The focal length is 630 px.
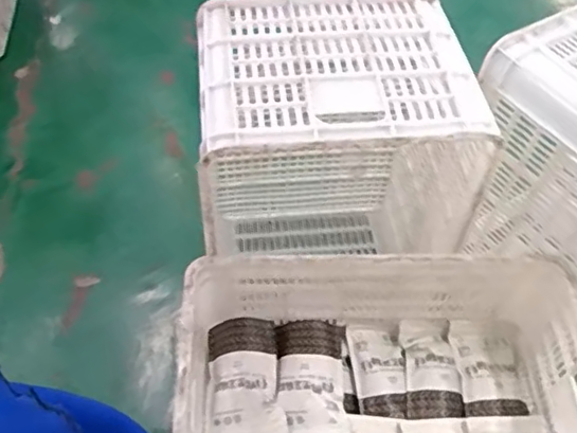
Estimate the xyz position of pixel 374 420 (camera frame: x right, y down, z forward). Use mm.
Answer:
(144, 343, 1052)

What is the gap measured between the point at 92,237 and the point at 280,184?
0.488m

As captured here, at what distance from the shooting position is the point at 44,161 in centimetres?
163.9

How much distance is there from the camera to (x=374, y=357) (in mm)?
1127

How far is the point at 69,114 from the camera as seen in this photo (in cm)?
166.9

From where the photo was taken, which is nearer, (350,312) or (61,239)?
(350,312)

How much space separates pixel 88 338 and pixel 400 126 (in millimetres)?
811

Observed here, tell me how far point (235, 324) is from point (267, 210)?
42.6 centimetres

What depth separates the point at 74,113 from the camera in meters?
1.667

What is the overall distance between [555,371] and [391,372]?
0.882 feet

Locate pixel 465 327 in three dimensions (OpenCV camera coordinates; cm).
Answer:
(32.4, 20.4, 115.5)

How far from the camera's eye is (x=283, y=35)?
1.020 metres

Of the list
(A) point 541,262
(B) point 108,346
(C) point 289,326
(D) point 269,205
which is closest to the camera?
(A) point 541,262

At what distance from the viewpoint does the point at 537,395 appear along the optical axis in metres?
1.094

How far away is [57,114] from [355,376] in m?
1.095

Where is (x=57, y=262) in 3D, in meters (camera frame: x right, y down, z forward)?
(-0.546, 0.108, 1.474)

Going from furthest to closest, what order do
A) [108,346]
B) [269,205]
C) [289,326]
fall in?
1. [269,205]
2. [108,346]
3. [289,326]

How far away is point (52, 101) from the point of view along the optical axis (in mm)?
1732

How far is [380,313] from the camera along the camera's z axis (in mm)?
1129

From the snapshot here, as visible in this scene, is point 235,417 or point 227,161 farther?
point 227,161

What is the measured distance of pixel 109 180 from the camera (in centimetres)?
161.5

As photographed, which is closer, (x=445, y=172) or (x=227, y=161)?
(x=445, y=172)

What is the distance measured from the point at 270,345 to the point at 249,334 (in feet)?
0.141
